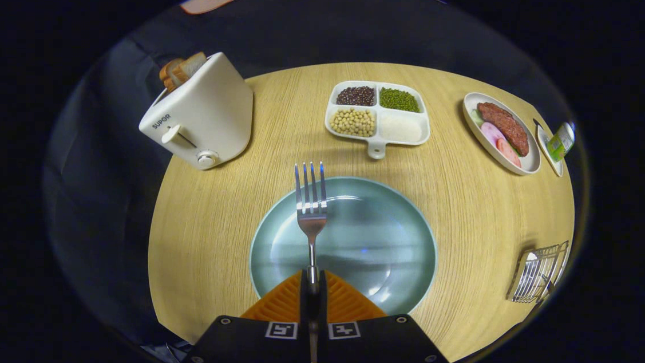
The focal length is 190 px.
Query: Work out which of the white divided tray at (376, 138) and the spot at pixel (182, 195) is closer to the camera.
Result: the white divided tray at (376, 138)
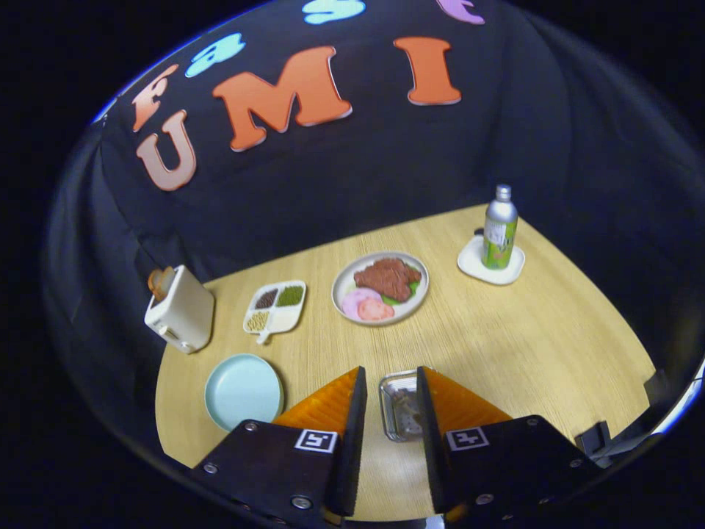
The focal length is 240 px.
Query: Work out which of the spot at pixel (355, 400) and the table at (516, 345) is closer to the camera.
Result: the spot at pixel (355, 400)
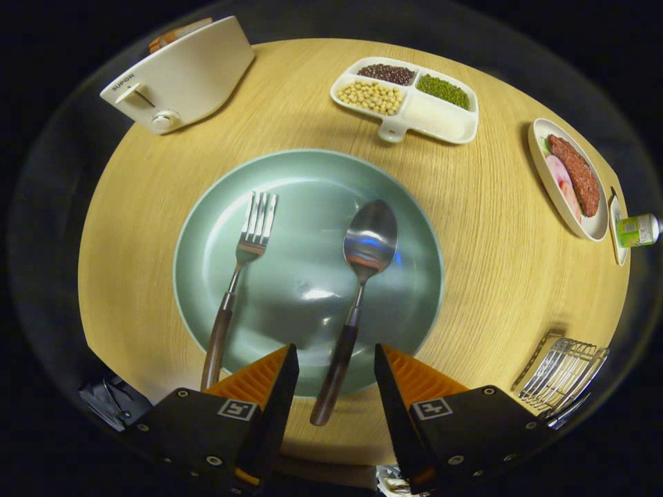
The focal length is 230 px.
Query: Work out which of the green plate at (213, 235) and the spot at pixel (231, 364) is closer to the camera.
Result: the spot at pixel (231, 364)
